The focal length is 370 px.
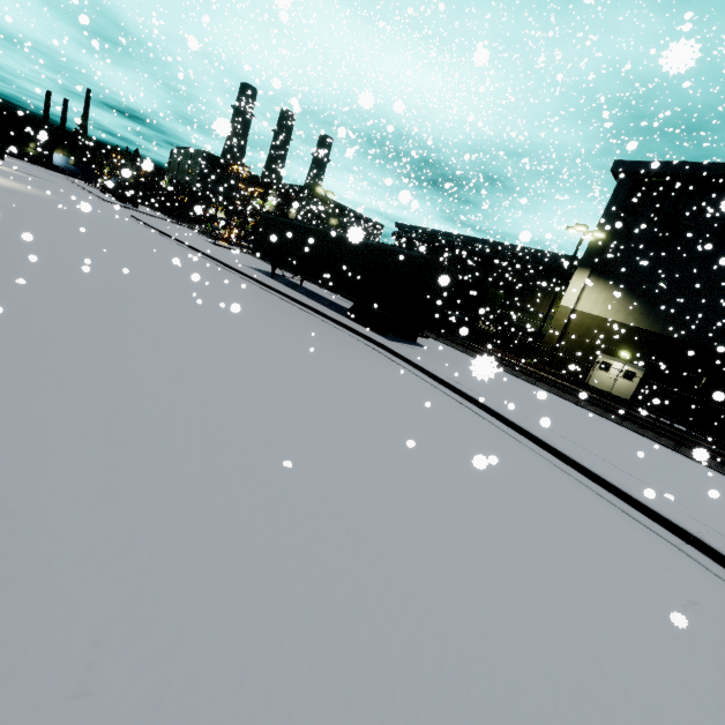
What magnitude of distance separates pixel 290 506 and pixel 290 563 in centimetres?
75

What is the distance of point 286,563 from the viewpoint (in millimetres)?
3161

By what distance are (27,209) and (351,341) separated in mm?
17963

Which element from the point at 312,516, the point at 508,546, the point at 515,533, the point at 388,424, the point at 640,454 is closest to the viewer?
the point at 312,516

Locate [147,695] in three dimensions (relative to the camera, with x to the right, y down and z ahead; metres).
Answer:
(-1.18, 1.83, 2.02)

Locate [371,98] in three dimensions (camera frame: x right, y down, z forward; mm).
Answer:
(50, -1503, 2115)

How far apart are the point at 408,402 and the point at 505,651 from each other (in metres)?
5.98

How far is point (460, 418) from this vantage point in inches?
355

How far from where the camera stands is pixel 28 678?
192cm

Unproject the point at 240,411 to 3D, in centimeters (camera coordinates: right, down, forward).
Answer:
(-183, 74, 553)

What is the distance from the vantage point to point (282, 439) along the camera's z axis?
5.17 metres

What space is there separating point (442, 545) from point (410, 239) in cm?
5233

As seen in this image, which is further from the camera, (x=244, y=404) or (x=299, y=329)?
(x=299, y=329)

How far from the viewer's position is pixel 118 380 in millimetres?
5218

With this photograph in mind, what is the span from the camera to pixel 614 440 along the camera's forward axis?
11319 mm

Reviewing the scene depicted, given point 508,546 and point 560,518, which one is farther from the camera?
point 560,518

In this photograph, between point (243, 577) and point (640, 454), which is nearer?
point (243, 577)

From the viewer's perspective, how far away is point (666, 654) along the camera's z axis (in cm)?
365

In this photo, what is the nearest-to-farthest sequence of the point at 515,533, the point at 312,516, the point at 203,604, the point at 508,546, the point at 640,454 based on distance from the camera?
the point at 203,604 → the point at 312,516 → the point at 508,546 → the point at 515,533 → the point at 640,454

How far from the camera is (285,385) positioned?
23.8ft

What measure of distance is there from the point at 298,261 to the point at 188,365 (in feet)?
51.5

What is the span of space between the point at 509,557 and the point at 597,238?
3069 centimetres

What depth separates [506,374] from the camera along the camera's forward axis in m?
18.6
